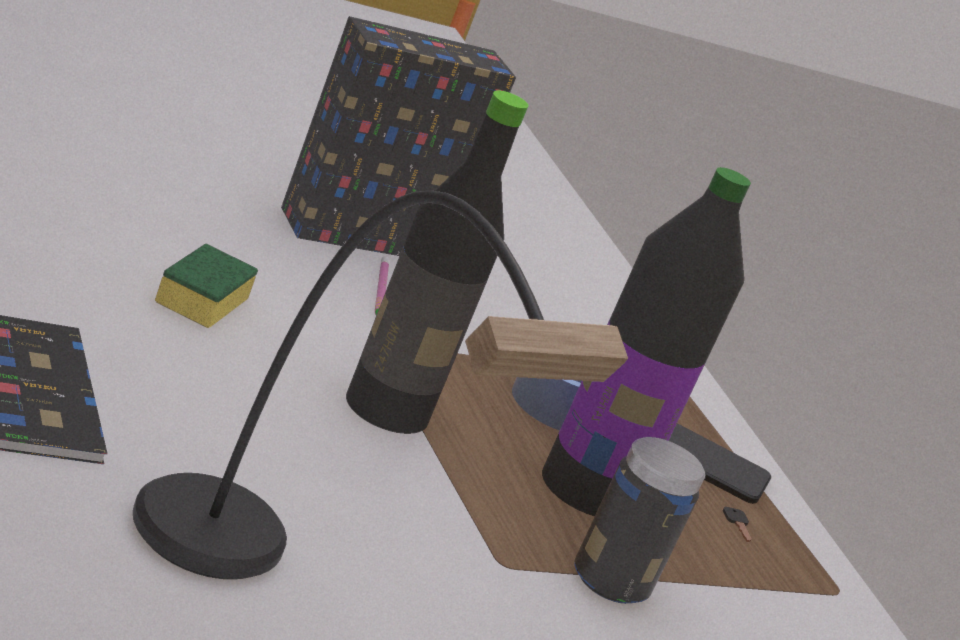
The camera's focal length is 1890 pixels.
<question>Which one's nearer, the box at <388, 130> or the bottle at <657, 341>? Answer in JSON.</question>
<answer>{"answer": "bottle"}</answer>
<question>Work out how far the pen at <382, 282> is from the camera's viewpoint. Use cm. Round it. Answer in JSON.</question>
<answer>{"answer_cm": 184}</answer>
<question>Give me the depth of the key at <738, 520>. Use cm. Round it. Answer in JSON.</question>
<answer>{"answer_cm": 169}</answer>
<question>What depth would a depth sensor at the camera report for pixel <385, 252> in cm? Round it. Answer in JSON.</question>
<answer>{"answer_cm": 192}</answer>
<question>i need the depth for pixel <450, 311>
Use cm. Round it. Answer in JSON.</question>
<answer>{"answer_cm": 156}</answer>
<question>Pixel <693, 451> closer than 80 cm to the lens? Answer in JSON.</question>
<answer>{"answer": false}</answer>
<question>For this image, is pixel <682, 445> less than 100 cm away from the camera? Answer in JSON.</question>
<answer>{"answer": false}</answer>
